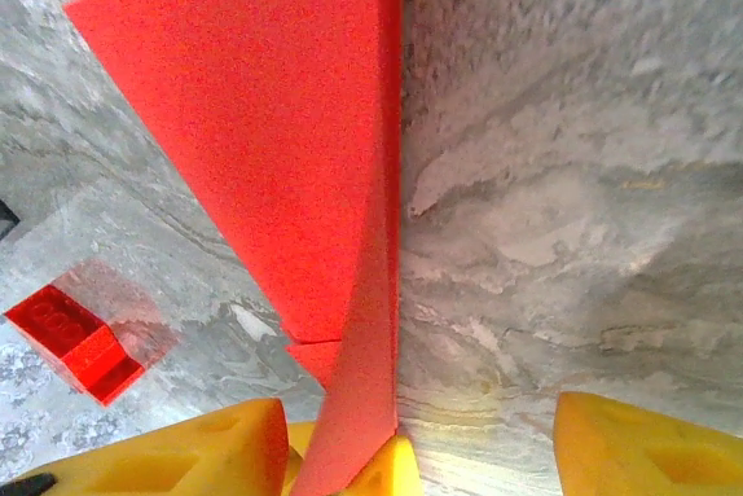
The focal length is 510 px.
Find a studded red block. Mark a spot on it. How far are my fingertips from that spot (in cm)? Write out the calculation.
Where the fingertips would meet: pixel (421, 420), depth: about 9.3 cm
Studded red block: pixel (70, 337), depth: about 32.1 cm
Ahead = object depth - fingertip depth = 32.1 - 9.3 = 22.8 cm
Right of the fingertips: about -22.3 cm
Down from the fingertips: about 3.4 cm
Straight-line distance = sqrt(ahead^2 + right^2 + down^2) = sqrt(22.8^2 + (-22.3)^2 + 3.4^2) = 32.1 cm
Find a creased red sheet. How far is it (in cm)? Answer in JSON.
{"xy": [251, 45], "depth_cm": 9.3}
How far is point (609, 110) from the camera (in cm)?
6.7
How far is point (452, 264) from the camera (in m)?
0.10
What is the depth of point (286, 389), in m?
0.21
